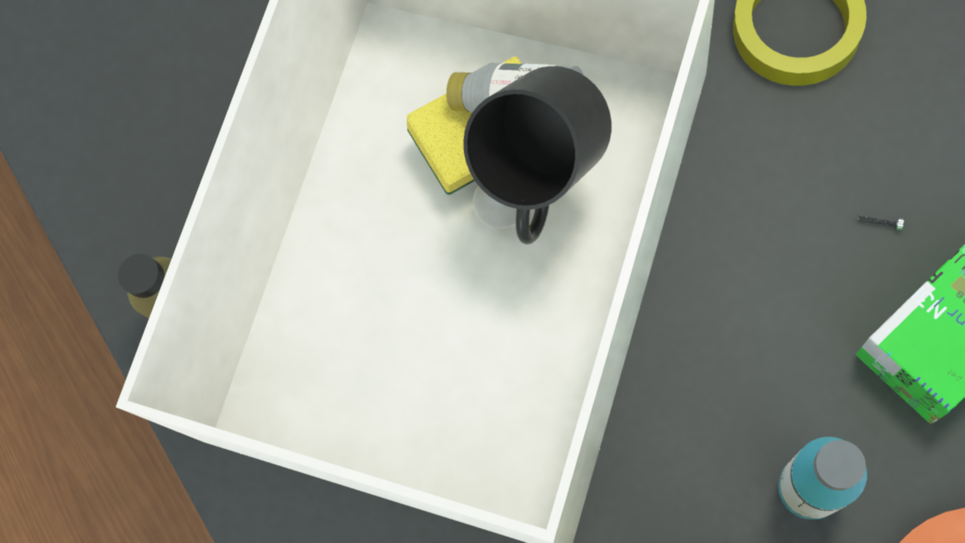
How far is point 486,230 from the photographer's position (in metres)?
0.984

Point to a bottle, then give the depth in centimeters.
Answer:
[822,478], 76.3 centimeters

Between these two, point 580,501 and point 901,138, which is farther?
point 901,138

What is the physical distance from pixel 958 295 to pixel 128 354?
2.098 ft

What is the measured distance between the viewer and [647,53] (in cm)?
98.2

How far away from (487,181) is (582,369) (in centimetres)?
18.0

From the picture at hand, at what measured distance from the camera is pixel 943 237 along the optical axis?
93.9 centimetres

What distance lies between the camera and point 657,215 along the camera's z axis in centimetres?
88.0

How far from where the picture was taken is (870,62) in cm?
98.5

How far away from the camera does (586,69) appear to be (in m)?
1.011

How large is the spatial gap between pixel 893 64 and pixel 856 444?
12.11 inches

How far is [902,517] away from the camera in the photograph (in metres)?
0.888

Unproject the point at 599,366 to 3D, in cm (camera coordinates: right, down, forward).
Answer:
(7.4, 6.0, 77.4)

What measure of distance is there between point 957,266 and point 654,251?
0.723 ft

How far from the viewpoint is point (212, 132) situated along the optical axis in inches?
41.01

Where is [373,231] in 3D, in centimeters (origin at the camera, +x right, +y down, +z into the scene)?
(-8.8, -3.2, 99.6)

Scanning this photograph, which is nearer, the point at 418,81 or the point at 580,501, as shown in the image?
the point at 580,501

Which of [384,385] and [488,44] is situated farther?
[488,44]

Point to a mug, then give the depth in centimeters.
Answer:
[537, 142], 90.0 centimeters
